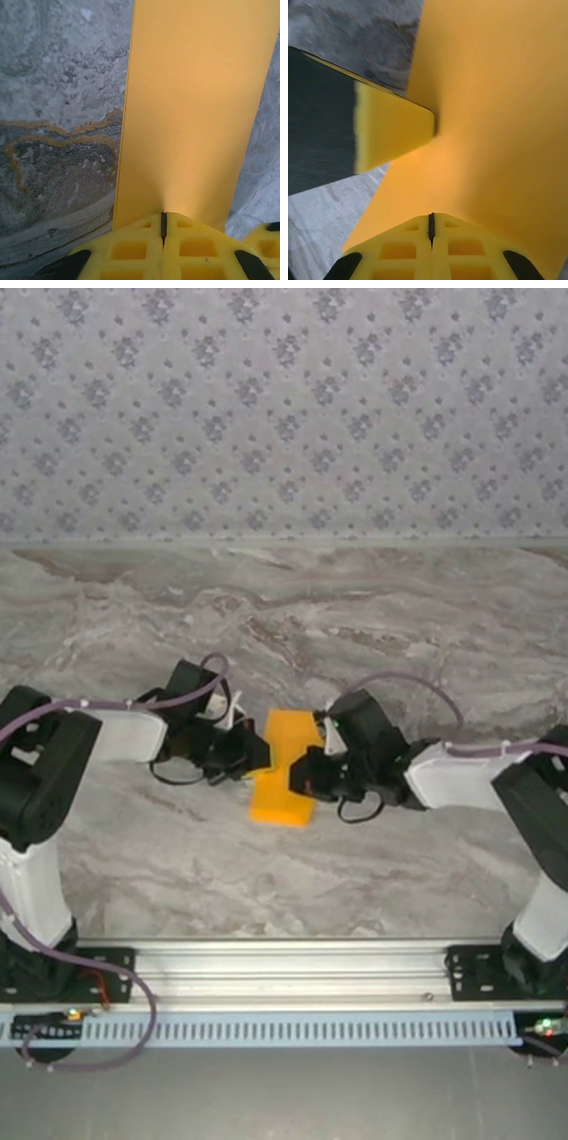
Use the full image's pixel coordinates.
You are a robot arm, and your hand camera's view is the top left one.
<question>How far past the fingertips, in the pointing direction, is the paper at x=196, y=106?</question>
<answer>16 mm</answer>
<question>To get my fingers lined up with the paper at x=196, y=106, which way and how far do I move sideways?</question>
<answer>13 mm right</answer>
